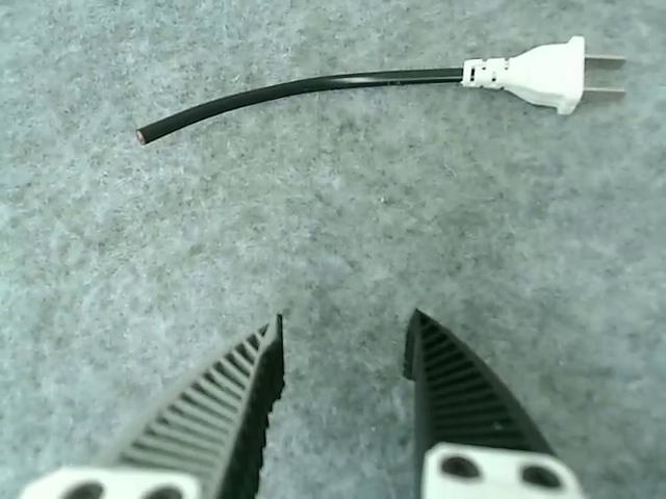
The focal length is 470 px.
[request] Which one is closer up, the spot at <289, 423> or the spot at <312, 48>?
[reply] the spot at <289, 423>
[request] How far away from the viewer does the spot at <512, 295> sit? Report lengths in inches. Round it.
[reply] 6 inches
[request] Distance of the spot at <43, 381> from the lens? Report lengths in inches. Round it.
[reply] 6 inches
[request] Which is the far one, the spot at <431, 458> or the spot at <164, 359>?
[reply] the spot at <164, 359>
